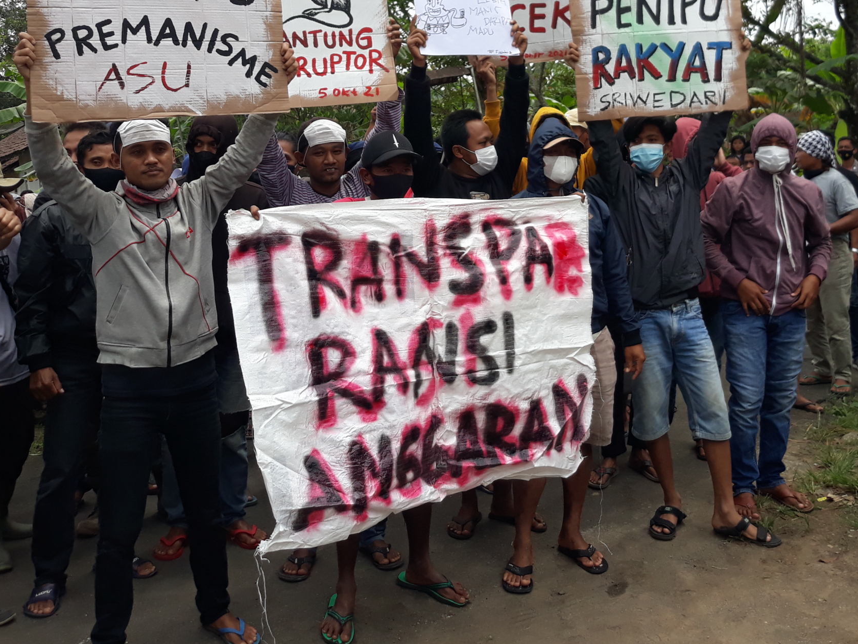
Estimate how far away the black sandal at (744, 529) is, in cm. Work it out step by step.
Edge pixels: (713, 527), (781, 543)
Real size: about 27.4 cm
Size in pixels = sqrt((781 - 713)^2 + (543 - 527)^2) = 70 px
Focal length: about 1020 px
Distance = focal length * real size / size in pixels = 1020 * 27.4 / 70 = 399.3 cm
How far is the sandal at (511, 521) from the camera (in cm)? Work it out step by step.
Edge pixels: (489, 513), (547, 530)
Real size: about 24.8 cm
Size in pixels = sqrt((547 - 489)^2 + (530 - 513)^2) = 60 px
Distance = focal length * real size / size in pixels = 1020 * 24.8 / 60 = 421.6 cm
